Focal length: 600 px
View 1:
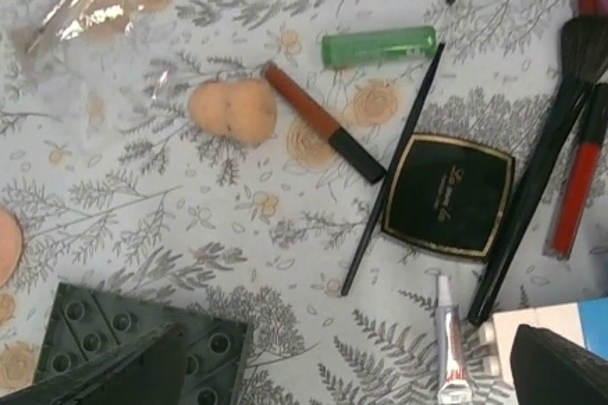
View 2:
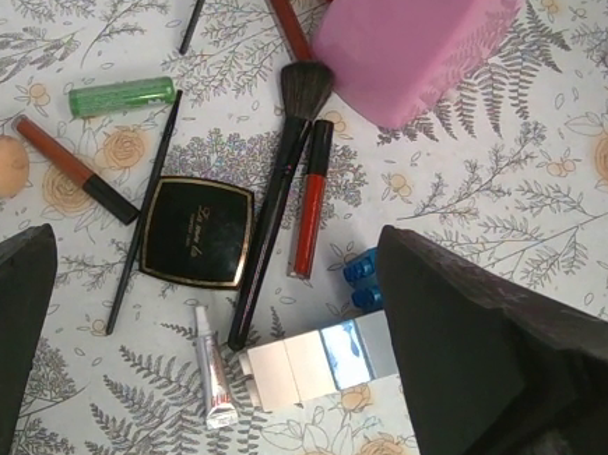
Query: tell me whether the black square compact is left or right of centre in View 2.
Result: Left
